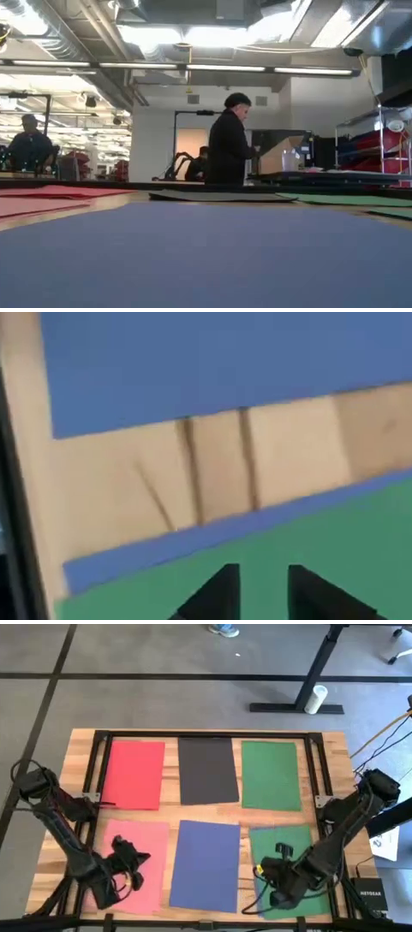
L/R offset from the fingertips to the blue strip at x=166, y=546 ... 5 centimeters left
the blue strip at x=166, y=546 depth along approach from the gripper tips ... 9 centimeters
